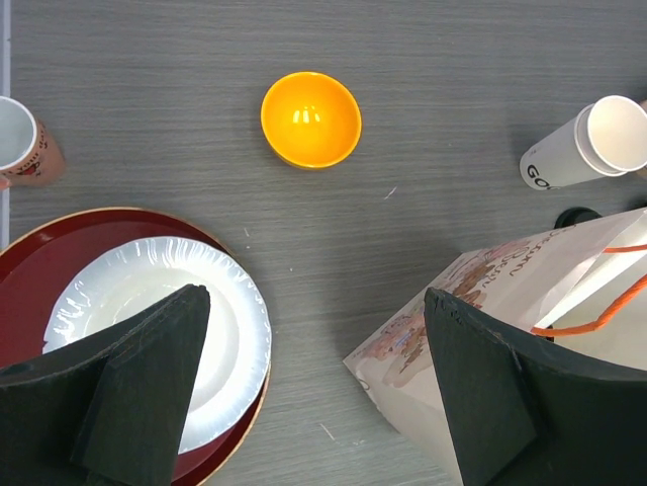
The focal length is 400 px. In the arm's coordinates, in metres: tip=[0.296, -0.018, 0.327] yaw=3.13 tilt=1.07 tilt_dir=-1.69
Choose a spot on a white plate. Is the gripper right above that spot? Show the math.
White plate: at (135, 273)
Where the gripper would land: (267, 310)
Error right in the image ≈ -0.131 m
Error up in the image ≈ 0.035 m
Image right, in the arm's axes = (cos(yaw), sin(yaw)) = (cos(3.13), sin(3.13)) = (-1.000, 0.012)
Image up, in the arm's axes = (-sin(yaw), cos(yaw)) = (-0.012, -1.000)
Move = error right × image right + error up × image up = -0.131 × (-1.000, 0.012) + 0.035 × (-0.012, -1.000) = (0.131, -0.037) m
Target = tip + move = (0.296, -0.018) + (0.131, -0.037) = (0.427, -0.055) m
Length of the move = √(0.131² + (-0.037)²) = 0.136 m
Lined up (within 0.02 m)? 0.136 ≥ 0.02, so no
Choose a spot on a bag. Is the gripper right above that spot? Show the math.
Bag: at (553, 278)
Where the gripper would land: (267, 310)
Error right in the image ≈ 0.159 m
Error up in the image ≈ 0.015 m
Image right, in the arm's axes = (cos(yaw), sin(yaw)) = (cos(3.13), sin(3.13)) = (-1.000, 0.012)
Image up, in the arm's axes = (-sin(yaw), cos(yaw)) = (-0.012, -1.000)
Move = error right × image right + error up × image up = 0.159 × (-1.000, 0.012) + 0.015 × (-0.012, -1.000) = (-0.159, -0.013) m
Target = tip + move = (0.296, -0.018) + (-0.159, -0.013) = (0.137, -0.031) m
Length of the move = √((-0.159)² + (-0.013)²) = 0.160 m
Lined up (within 0.02 m)? 0.160 ≥ 0.02, so no
